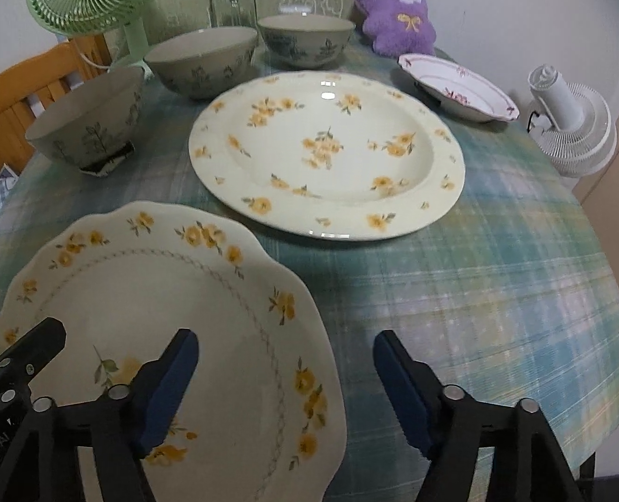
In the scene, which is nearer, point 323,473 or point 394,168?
point 323,473

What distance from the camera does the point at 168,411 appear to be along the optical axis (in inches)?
2.82

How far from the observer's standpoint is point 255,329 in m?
0.130

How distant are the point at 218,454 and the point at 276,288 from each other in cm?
8.4

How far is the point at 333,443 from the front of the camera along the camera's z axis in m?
0.090

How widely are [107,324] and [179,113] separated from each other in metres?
0.237

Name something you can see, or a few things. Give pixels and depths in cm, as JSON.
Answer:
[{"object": "larger round plate", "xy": [327, 154], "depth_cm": 22.0}, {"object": "green plaid cloth", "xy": [498, 275], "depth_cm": 17.5}, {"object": "small pink-trimmed dish", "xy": [458, 86], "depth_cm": 33.6}]

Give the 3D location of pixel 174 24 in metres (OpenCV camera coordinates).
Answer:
(-0.261, -0.472, 0.404)

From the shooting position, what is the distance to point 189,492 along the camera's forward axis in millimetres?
90

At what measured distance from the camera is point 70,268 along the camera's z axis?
0.135 metres

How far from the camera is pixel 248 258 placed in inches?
5.30

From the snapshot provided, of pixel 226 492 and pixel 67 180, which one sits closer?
pixel 226 492

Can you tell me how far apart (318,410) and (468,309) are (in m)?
0.116

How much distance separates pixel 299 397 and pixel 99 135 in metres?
0.227

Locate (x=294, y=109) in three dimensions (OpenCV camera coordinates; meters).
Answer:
(-0.012, -0.130, 0.243)

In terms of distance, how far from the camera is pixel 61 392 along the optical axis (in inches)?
4.12

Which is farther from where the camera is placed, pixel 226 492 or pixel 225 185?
pixel 225 185

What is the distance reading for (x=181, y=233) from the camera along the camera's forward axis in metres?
0.145
